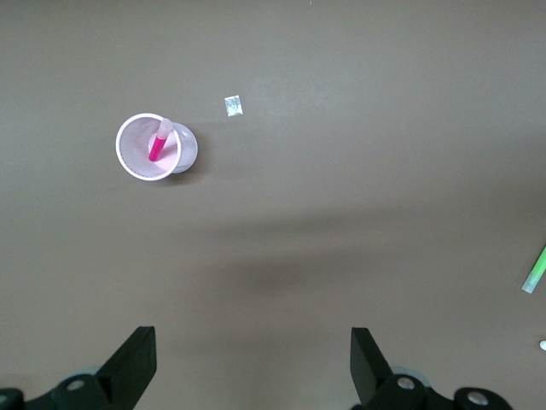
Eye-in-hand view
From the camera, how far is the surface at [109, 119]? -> 53.4 cm
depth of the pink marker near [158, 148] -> 48.7 cm
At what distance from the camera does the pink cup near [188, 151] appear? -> 49.3 cm
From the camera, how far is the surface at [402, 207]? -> 54.2 cm
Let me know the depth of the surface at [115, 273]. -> 57.7 cm
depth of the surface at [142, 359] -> 13.6 cm
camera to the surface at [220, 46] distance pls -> 51.0 cm
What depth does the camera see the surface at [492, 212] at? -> 53.8 cm
